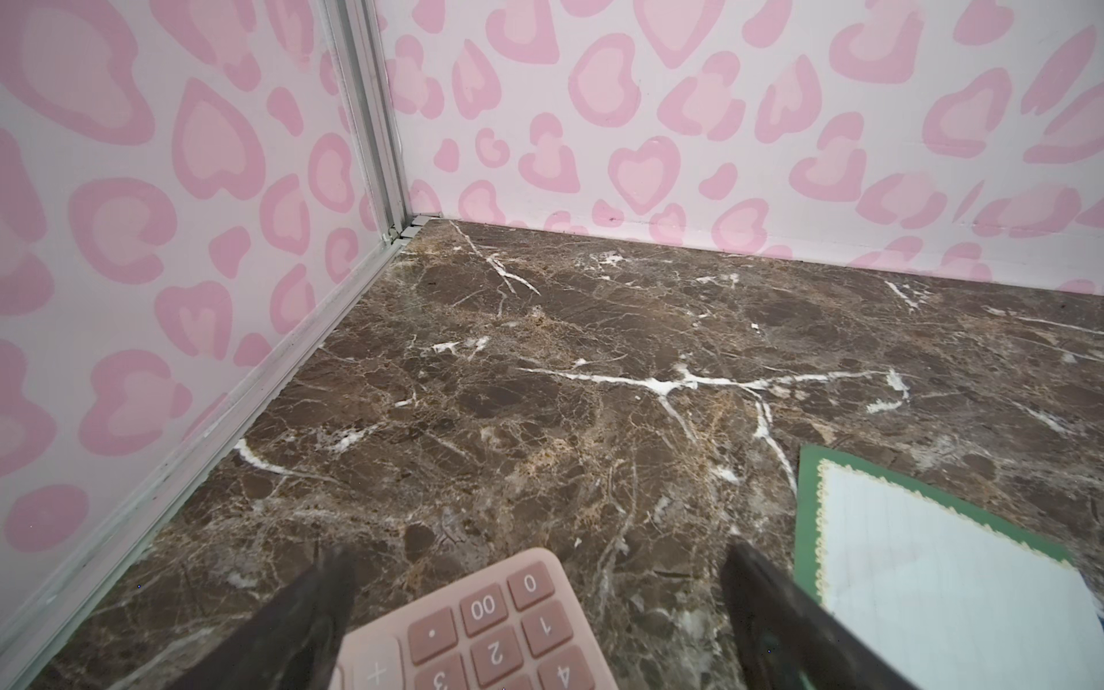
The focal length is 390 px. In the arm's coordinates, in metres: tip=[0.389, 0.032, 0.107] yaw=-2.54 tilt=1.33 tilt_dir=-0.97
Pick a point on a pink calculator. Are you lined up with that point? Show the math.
Pink calculator: at (496, 621)
Going straight down, the gripper lands at: (528, 661)
Offset right in the picture ~ -0.014 m
Offset up in the picture ~ 0.013 m
Picture right, in the arm's axes = (cos(yaw), sin(yaw)) = (cos(-2.54), sin(-2.54)) = (-0.824, -0.566)
Picture up, in the arm's axes = (-sin(yaw), cos(yaw)) = (0.566, -0.824)
Move = offset right * picture right + offset up * picture up = -0.014 * (-0.824, -0.566) + 0.013 * (0.566, -0.824) = (0.019, -0.003) m
Goal = tip + move = (0.389, 0.032) + (0.019, -0.003) = (0.408, 0.029) m
Length of the move = sqrt(0.019**2 + (-0.003)**2) = 0.019 m
Lined up (within 0.02 m)? 0.019 < 0.02, so yes
